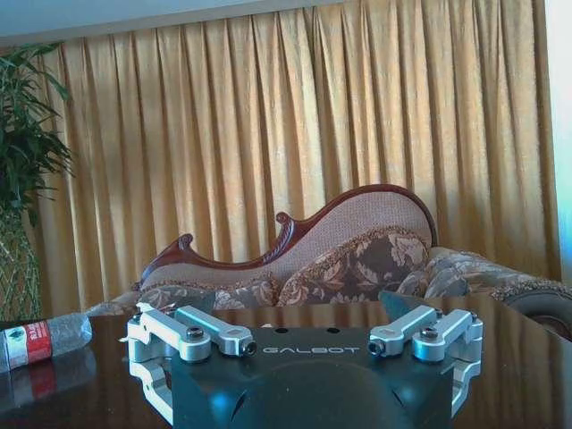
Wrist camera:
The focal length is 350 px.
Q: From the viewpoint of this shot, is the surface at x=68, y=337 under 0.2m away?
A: no
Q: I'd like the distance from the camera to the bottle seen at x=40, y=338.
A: 0.56m
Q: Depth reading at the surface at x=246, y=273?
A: 1.88m
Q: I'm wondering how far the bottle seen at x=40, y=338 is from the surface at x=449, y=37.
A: 2.73m
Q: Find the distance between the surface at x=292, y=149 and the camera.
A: 2.43m
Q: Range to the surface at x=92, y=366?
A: 0.53m
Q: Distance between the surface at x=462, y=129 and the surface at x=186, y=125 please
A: 1.92m
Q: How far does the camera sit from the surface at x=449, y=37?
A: 2.34m
